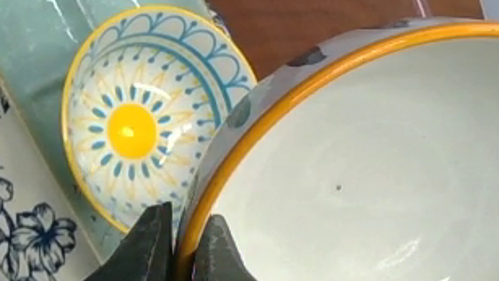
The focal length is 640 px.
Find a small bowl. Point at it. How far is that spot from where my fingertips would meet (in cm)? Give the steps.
Where the fingertips would meet: at (186, 223), depth: about 14.8 cm
Small bowl: at (158, 77), depth: about 36.2 cm
Ahead = object depth - fingertip depth = 36.2 - 14.8 = 21.4 cm
Right of the fingertips: about -2.8 cm
Down from the fingertips: about -4.8 cm
Distance = sqrt(ahead^2 + right^2 + down^2) = sqrt(21.4^2 + (-2.8)^2 + (-4.8)^2) = 22.1 cm
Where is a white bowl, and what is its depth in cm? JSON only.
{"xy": [455, 194], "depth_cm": 16.5}
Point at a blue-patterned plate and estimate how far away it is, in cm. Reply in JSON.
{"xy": [4, 207], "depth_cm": 32.3}
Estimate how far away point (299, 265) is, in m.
0.164
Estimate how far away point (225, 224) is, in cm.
12.8
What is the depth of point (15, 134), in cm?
33.3
